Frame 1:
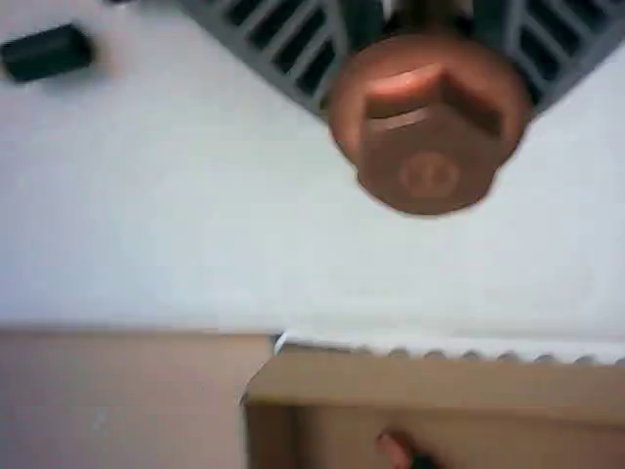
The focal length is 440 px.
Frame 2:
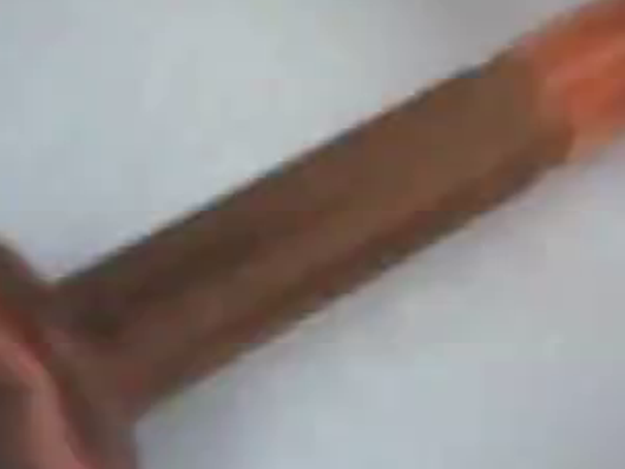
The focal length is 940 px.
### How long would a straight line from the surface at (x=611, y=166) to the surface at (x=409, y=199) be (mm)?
44 millimeters.

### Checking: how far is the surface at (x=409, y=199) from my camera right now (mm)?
140 millimeters.

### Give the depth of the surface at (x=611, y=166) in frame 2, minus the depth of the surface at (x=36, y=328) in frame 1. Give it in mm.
-138 millimeters.

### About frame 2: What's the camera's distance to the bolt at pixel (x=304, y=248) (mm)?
140 millimeters.

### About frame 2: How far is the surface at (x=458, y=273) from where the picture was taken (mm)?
175 millimeters.

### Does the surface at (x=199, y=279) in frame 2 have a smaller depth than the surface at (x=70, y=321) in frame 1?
Yep.

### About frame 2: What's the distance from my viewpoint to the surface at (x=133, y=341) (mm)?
138 millimeters.

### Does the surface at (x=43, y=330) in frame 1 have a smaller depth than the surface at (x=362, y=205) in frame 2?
Nope.

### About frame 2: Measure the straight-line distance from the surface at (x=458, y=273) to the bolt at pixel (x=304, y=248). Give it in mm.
46 millimeters.

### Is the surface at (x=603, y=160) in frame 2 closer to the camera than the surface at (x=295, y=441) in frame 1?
Yep.

